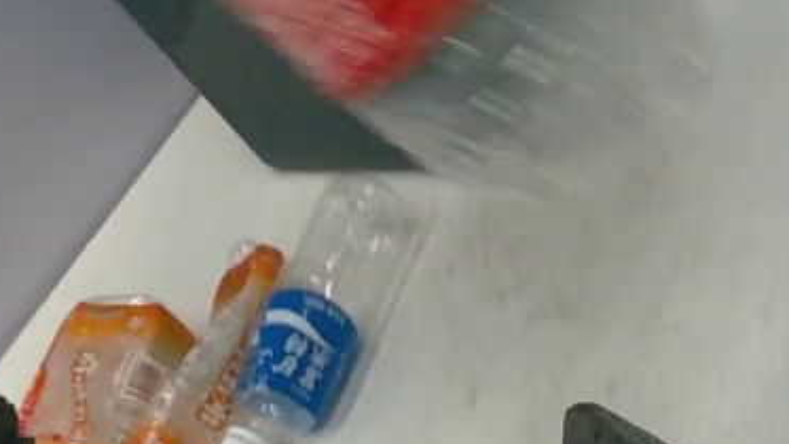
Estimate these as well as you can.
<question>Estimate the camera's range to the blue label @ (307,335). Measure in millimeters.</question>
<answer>about 551 millimeters</answer>
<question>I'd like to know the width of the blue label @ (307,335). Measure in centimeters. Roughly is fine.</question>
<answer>about 6 centimeters</answer>
